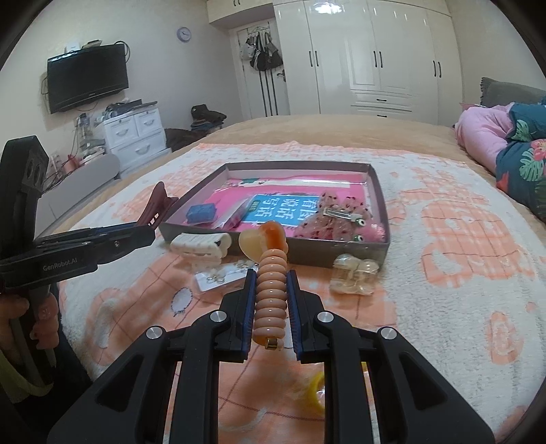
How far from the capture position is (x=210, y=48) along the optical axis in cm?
212.2

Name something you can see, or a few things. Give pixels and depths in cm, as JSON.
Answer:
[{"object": "shallow box", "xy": [379, 191], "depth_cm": 26.7}, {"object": "peach ribbed clip", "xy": [270, 290], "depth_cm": 10.5}]

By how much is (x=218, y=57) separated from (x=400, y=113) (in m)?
2.656

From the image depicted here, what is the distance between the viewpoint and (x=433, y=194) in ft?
0.972

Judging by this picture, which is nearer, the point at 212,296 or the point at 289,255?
the point at 212,296

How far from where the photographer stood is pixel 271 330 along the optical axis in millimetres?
88

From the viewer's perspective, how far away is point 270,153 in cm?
58.2

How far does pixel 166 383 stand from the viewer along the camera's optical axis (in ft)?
0.163

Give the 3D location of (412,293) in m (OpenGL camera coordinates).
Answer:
(0.135, -0.065, -0.159)

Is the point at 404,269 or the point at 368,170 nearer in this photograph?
the point at 404,269

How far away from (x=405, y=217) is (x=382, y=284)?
0.137 m

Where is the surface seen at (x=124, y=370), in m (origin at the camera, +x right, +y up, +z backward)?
(-0.046, -0.046, -0.042)

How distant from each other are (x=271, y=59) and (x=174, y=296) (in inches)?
132.56

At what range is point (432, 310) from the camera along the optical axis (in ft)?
0.445

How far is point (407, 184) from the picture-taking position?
33.2cm

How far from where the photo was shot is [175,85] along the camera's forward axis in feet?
5.974

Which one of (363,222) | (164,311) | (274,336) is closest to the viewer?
(274,336)

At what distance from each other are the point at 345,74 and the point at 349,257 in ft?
8.744
